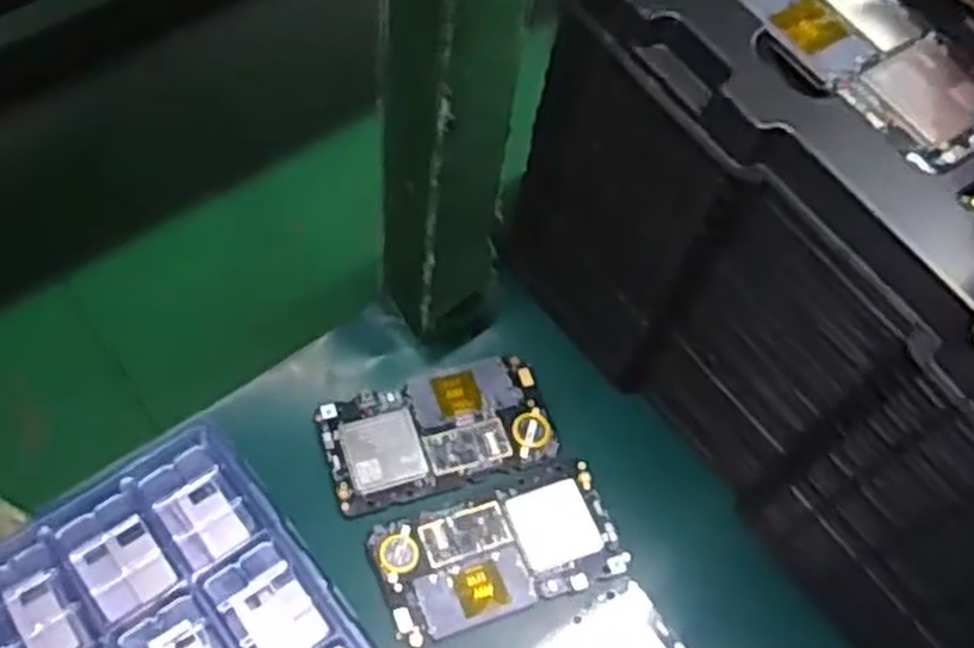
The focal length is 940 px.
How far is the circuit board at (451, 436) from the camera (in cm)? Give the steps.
Edges: (327, 465), (545, 402)
Physical size ~ 12.5 cm
Size in the image = sqrt((545 - 327)**2 + (465 - 402)**2) = 227 px
Distance from the camera = focal length * physical size / size in the image = 940 * 12.5 / 227 = 51.8 cm
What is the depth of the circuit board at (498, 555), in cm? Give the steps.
Edges: (384, 593), (609, 517)
Physical size ~ 12.3 cm
Size in the image = sqrt((609 - 384)**2 + (593 - 517)**2) = 237 px
Distance from the camera = focal length * physical size / size in the image = 940 * 12.3 / 237 = 48.8 cm
